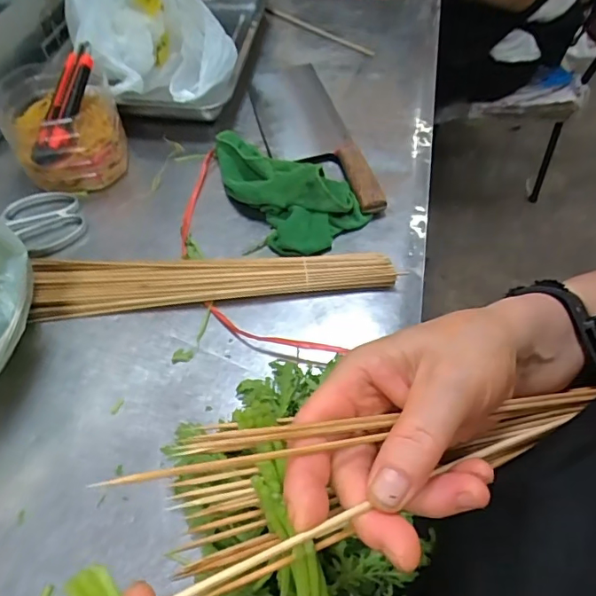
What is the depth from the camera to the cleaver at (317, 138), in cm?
68.6
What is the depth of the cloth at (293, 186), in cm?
61.6
